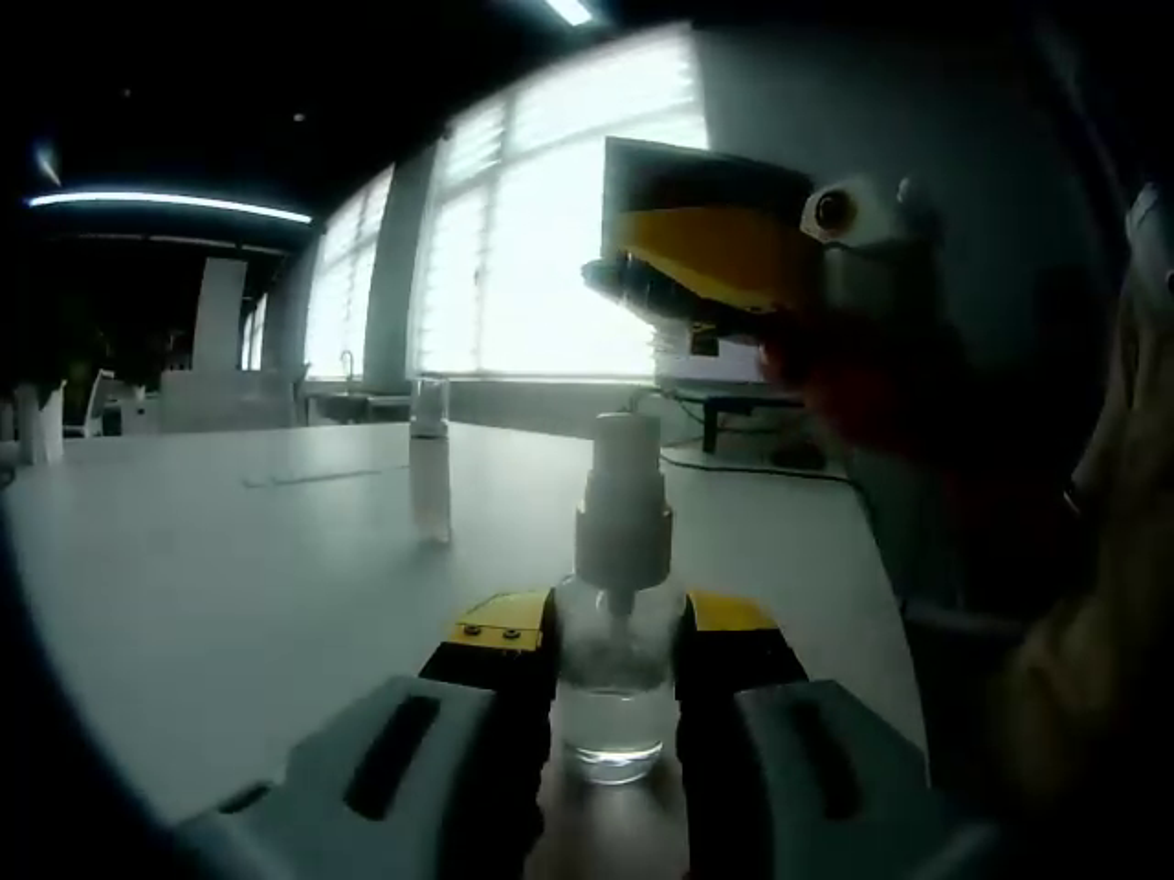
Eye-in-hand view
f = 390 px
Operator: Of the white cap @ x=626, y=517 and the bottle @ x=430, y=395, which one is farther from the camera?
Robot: My answer is the bottle.
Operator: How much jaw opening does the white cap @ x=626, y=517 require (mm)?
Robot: The white cap @ x=626, y=517: about 20 mm.
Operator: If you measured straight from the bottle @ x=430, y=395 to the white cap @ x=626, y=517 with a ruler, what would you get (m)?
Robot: It comes to 0.218 m.
